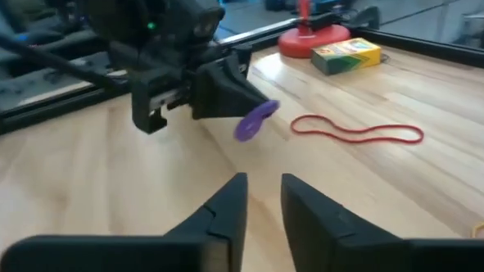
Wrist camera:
**Still short of the yellow-green crayon box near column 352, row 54 after the jaws advance 20 cm straight ahead?**
Yes.

**In the wrist-mounted camera's picture, how far above or below the tool's aim does the yellow-green crayon box appear? Tell me briefly.**
Around 3.2 cm up, I think.

**To get my fingers lined up with the yellow-green crayon box, which way and how far do I move sideways? Tell me briefly.**
It's 16.9 cm to the right.

